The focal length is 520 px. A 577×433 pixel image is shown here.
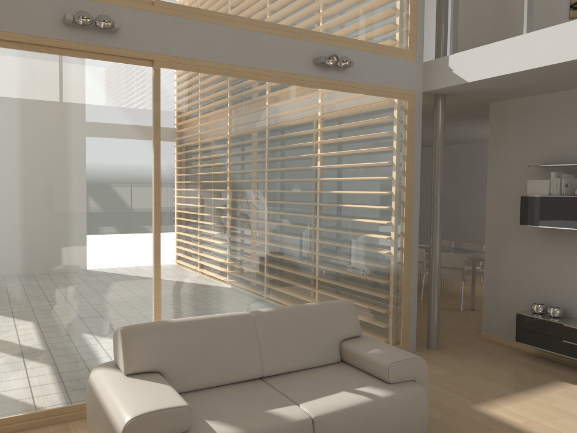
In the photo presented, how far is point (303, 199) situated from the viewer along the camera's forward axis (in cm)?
465

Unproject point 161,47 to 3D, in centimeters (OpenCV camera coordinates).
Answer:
(-96, -128, 394)

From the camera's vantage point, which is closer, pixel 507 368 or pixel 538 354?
pixel 507 368

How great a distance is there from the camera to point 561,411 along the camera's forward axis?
13.2 ft

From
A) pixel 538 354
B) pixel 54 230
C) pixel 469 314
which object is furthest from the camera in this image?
pixel 469 314

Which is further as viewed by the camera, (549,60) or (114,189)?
(549,60)

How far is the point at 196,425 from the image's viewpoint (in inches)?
109

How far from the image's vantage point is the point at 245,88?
4.31 m

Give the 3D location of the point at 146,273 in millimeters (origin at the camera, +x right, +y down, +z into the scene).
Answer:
(-1095, 439, 3989)

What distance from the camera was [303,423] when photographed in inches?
113

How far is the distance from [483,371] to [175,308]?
2.94 metres

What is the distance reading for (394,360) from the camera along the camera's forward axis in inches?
134

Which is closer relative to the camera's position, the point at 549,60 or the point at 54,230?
the point at 54,230

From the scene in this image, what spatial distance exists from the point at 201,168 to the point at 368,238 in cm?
183

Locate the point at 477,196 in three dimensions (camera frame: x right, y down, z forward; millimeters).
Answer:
(3894, -404, 10713)

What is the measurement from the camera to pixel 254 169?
4387 mm

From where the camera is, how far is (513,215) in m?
5.68

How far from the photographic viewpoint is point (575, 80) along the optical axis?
15.4 ft

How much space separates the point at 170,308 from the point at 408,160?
278 centimetres

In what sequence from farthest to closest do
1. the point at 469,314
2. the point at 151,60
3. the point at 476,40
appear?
the point at 469,314 > the point at 476,40 > the point at 151,60

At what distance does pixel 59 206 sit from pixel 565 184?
4.45m

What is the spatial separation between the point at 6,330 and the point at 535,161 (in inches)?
200

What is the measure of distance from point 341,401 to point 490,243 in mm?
3557
